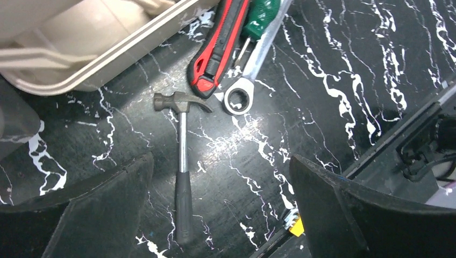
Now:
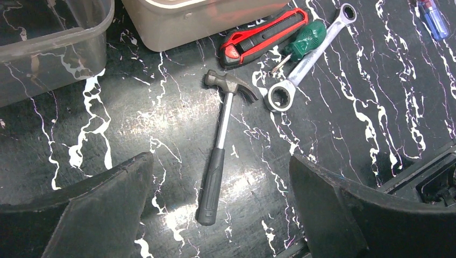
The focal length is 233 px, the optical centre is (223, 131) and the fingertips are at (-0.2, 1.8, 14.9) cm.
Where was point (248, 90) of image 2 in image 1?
[201, 104]
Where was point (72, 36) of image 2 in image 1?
out of view
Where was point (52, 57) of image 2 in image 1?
out of view
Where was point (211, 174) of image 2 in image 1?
[179, 198]
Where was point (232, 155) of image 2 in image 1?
[199, 171]
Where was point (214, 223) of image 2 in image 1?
[194, 238]
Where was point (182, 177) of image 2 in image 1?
[153, 206]
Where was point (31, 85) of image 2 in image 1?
out of view
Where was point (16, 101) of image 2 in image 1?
out of view
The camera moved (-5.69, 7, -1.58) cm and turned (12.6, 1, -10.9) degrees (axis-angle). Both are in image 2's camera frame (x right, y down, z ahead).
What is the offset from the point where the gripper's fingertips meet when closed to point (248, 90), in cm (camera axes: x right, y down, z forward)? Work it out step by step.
Same point in image 1: (201, 104)
Lens distortion: small
Corrected for the turn = (201, 104) rotated by (-12.6, -1, 10.9) degrees = (198, 151)
Parallax in y = 151 - 90 = 61 px
Pixels from centre = 151 - 131 = 20 px
Depth = (focal length * move down - pixels from centre * move ahead) / parallax = (233 * 7 - 20 * (-1.58)) / 61 = (1631 - (-31.6)) / 61 = 1662.6 / 61 = 27.3 cm
Right of the camera = (x - centre x) * depth / focal length = (248 - 223) * 27.3 / 233 = 2.9 cm
Down from the camera = (y - centre y) * depth / focal length = (90 - 131) * 27.3 / 233 = -4.8 cm
From the fingertips = (right, down, depth) - fingertips = (2.9, -4.8, 27.3) - (-0.2, 1.8, 14.9) = (3.1, -6.6, 12.4) cm
Between the fingers? no
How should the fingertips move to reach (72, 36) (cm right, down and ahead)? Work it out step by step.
Same point in image 1: out of view, so can't triangulate
Depth by eye ~ 13.1 cm
Right of the camera = (x - centre x) * depth / focal length = (72 - 223) * 13.1 / 233 = -8.5 cm
Down from the camera = (y - centre y) * depth / focal length = (36 - 131) * 13.1 / 233 = -5.3 cm
From the fingertips = (right, down, depth) - fingertips = (-8.5, -5.3, 13.1) - (-0.2, 1.8, 14.9) = (-8.3, -7.1, -1.8) cm
Between the fingers? no
